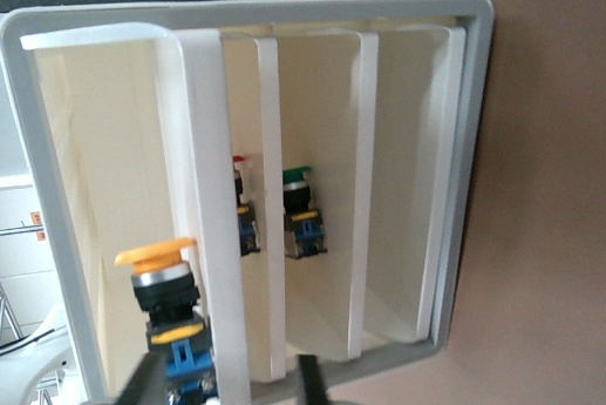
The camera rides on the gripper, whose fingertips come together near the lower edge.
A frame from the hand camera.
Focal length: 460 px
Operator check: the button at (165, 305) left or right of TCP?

Left.

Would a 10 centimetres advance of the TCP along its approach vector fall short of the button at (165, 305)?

No.

